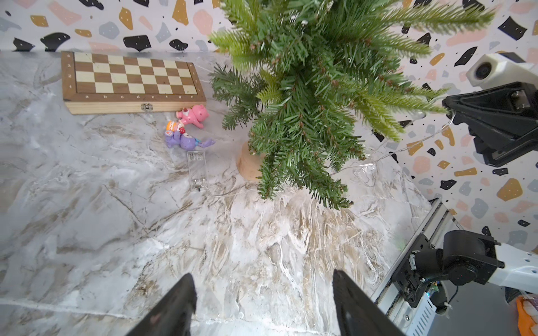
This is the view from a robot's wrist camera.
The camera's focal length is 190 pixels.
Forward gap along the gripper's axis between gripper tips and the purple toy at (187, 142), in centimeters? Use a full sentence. Counting only the direction the gripper points, the purple toy at (187, 142) is ahead of the jaw tips by 29.3 cm.
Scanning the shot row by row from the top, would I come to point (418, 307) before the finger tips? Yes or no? No.
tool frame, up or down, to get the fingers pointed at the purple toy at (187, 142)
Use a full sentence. In the gripper's frame, the vertical direction toward the purple toy at (187, 142) is down.
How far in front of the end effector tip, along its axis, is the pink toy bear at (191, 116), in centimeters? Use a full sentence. Depth-wise, along the approach, the pink toy bear at (191, 116) lies in front of the fingers by 35.4 cm.
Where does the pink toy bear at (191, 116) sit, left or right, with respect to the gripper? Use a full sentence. To bring the tool in line with the pink toy bear at (191, 116), nudge it left.
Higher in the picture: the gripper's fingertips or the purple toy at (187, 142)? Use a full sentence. In the picture, the purple toy at (187, 142) appears higher than the gripper's fingertips.
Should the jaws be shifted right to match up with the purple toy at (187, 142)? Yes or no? no
